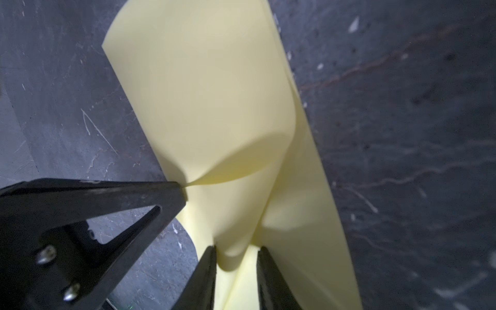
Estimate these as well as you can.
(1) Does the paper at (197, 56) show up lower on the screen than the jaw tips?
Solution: no
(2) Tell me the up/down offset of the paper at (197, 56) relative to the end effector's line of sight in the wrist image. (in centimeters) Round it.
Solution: 9 up
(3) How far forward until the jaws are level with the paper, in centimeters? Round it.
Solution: 3
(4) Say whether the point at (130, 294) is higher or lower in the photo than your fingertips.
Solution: lower
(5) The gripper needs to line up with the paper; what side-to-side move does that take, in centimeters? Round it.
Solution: 2 to the left
